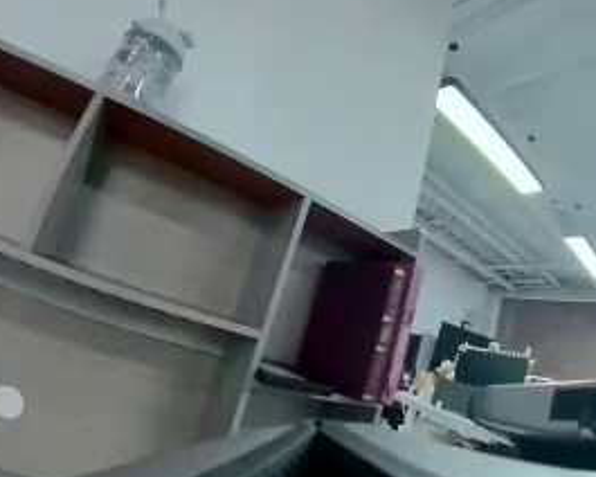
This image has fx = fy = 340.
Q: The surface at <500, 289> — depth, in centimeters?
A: approximately 492.6 cm
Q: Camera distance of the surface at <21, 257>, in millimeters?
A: approximately 313 mm
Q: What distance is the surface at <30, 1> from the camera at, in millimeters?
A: approximately 425 mm
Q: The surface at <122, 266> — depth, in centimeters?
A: approximately 49.0 cm
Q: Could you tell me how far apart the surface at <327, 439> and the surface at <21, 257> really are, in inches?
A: approximately 15.0 in
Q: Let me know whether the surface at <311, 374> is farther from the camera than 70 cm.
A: no
